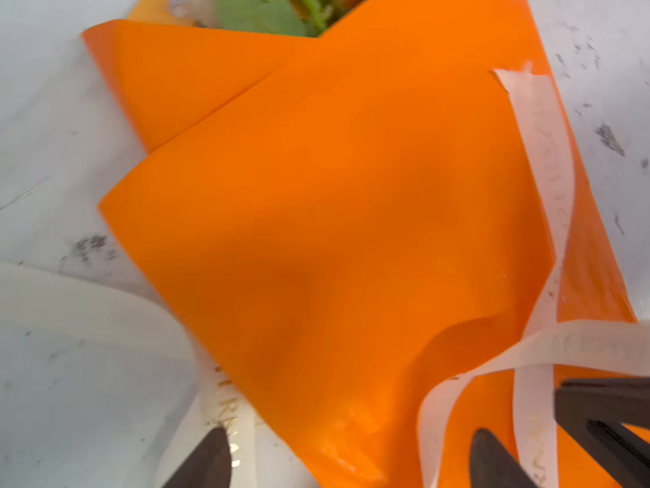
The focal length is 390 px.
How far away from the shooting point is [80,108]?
0.238 m

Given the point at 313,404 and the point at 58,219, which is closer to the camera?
the point at 313,404

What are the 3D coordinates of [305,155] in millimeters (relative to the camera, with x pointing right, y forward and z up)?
(-9, 194, 42)

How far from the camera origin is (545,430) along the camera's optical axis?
19.4 cm

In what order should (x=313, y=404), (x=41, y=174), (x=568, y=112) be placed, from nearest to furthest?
(x=313, y=404) → (x=41, y=174) → (x=568, y=112)

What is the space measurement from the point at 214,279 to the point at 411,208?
103 millimetres

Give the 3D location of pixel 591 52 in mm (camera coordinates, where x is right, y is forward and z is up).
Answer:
(220, 300, 148)

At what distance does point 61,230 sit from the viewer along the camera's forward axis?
0.219 m

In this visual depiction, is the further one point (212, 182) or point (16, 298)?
point (16, 298)

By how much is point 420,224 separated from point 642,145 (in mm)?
219

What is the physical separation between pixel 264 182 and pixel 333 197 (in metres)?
0.034

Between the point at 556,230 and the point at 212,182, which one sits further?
the point at 556,230

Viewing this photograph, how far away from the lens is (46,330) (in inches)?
8.08

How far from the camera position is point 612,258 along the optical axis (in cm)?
23.0

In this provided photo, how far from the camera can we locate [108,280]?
0.704 ft

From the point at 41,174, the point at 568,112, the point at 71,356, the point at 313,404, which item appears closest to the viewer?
the point at 313,404

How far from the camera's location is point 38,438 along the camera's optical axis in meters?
0.193

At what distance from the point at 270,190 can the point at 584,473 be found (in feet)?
0.664

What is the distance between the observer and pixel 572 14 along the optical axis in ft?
1.012

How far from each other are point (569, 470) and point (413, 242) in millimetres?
130

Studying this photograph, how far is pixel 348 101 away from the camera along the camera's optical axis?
20.0cm

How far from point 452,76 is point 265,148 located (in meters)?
0.123

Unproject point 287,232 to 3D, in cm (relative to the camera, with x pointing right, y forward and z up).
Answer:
(-1.8, 19.1, 0.5)
